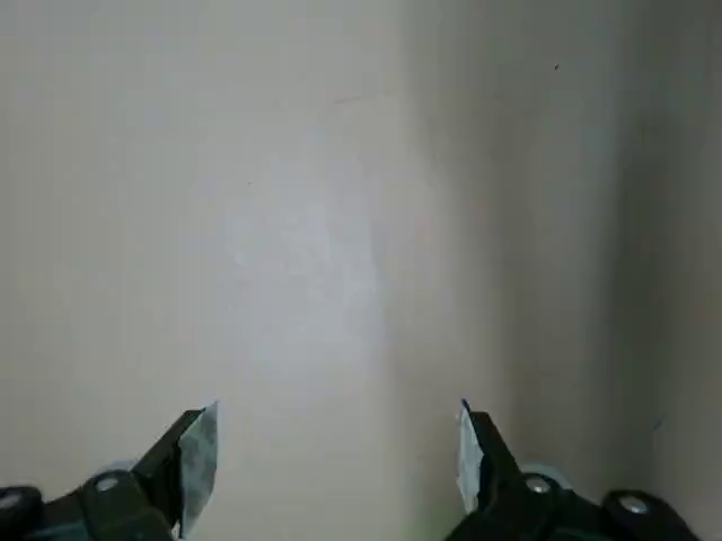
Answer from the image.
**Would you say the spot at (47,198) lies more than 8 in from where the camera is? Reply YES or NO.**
YES.

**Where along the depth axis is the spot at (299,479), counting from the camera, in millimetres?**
548 mm.

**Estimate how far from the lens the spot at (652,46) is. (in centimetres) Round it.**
37 cm.

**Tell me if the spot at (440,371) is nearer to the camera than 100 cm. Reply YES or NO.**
YES.

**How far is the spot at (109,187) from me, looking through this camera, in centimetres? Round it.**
45 cm.

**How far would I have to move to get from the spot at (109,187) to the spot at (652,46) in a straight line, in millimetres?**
523 mm.

